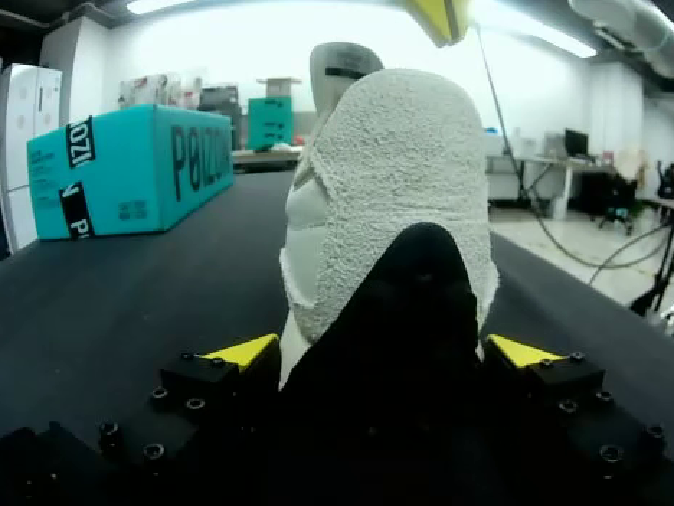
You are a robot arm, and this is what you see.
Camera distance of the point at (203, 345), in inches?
It's about 5.9 inches away.
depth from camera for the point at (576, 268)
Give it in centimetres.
Somewhere near 179.9 centimetres.
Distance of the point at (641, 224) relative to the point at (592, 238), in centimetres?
I'd say 141.8 centimetres.
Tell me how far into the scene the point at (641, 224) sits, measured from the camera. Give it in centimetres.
251.0 centimetres or so.
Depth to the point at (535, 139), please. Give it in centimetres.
Estimated at 311.0 centimetres.
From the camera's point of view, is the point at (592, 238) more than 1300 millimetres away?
yes
